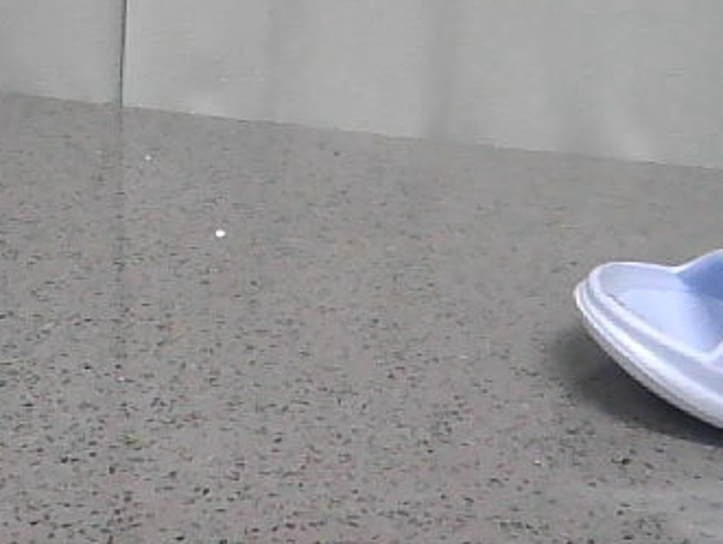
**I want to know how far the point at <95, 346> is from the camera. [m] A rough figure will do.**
About 0.35 meters from the camera.

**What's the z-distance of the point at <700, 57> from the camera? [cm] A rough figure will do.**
I'd estimate 62 centimeters.

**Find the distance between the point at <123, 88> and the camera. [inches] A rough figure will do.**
It's 25 inches away.

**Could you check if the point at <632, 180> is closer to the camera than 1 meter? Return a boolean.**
true

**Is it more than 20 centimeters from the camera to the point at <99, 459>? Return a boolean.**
true

